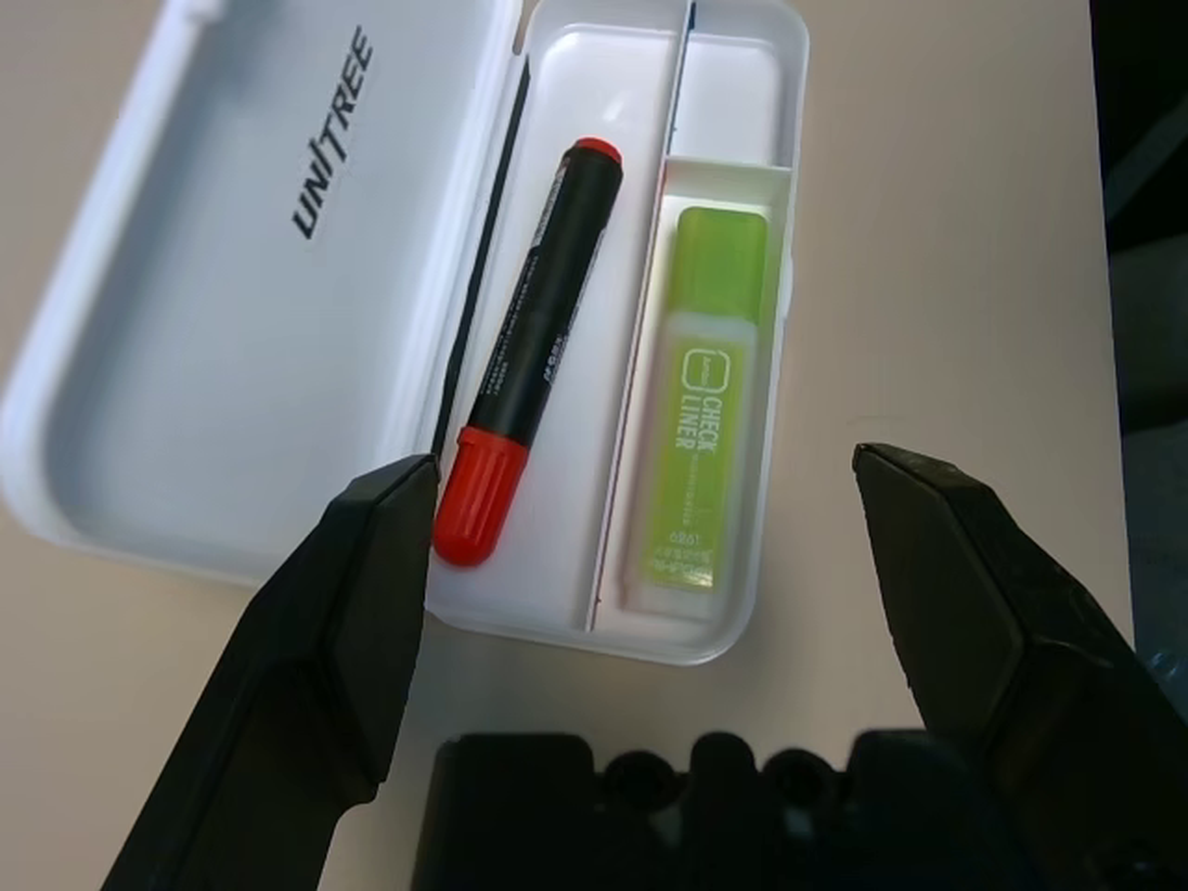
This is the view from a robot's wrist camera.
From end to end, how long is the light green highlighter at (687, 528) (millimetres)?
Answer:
~112 mm
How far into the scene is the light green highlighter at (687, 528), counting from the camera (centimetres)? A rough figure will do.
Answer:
~18 cm
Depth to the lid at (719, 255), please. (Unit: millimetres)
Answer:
~203 mm
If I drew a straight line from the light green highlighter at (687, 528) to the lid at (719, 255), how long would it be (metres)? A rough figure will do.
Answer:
~0.08 m
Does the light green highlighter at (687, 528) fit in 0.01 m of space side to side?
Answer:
Nope
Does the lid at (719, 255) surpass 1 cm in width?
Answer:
Yep
